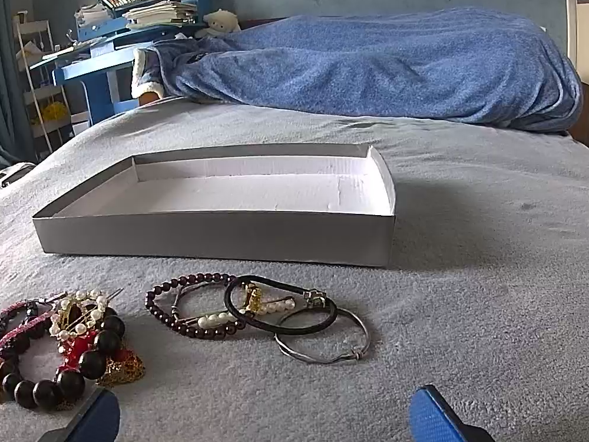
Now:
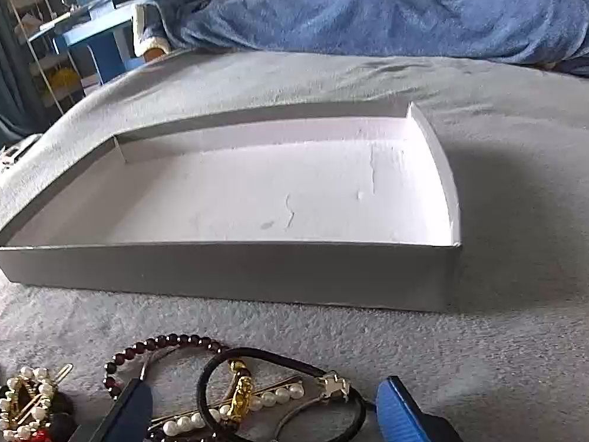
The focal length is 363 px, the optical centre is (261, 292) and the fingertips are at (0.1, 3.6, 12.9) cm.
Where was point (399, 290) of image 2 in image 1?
[354, 249]
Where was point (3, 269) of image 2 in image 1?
[41, 239]
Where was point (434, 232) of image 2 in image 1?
[379, 213]
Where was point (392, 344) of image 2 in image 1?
[352, 282]
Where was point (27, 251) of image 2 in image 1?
[75, 219]
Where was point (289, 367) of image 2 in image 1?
[284, 288]
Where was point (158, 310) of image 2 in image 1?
[184, 266]
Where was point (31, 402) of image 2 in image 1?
[82, 316]
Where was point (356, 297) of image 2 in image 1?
[326, 255]
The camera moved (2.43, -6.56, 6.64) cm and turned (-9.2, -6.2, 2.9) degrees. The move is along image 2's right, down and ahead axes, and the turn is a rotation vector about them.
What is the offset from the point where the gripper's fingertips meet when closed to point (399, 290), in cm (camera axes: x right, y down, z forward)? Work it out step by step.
Same point in image 1: (354, 249)
Lens distortion: small
Without the rotation = (354, 249) rotated by (9.2, 6.2, -2.9) degrees = (397, 179)
Shift in y = 179 - 290 = -111 px
Pixels from centre = 179 - 292 = -113 px
Depth = (focal length * move down - pixels from centre * move ahead) / shift = (363 * (-6.56) - (-113) * 6.64) / (-111) = (-2381.28 - (-750.32)) / (-111) = -1630.96 / (-111) = 14.7 cm
Right of the camera ≈ 5.9 cm
Down from the camera ≈ -0.1 cm
From the fingertips = (right, down, depth) - fingertips = (5.9, -0.1, 14.7) - (0.1, 3.6, 12.9) = (5.8, -3.7, 1.8) cm
Between the fingers? no
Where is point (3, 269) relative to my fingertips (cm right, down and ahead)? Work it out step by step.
Same point in image 1: (41, 239)
Lens distortion: too large to triangulate
Depth by eye ≈ 21.8 cm
Right of the camera ≈ -19.0 cm
Down from the camera ≈ -1.7 cm
From the fingertips = (right, down, depth) - fingertips = (-19.0, -1.7, 21.8) - (0.1, 3.6, 12.9) = (-19.1, -5.3, 8.9) cm
Between the fingers? no
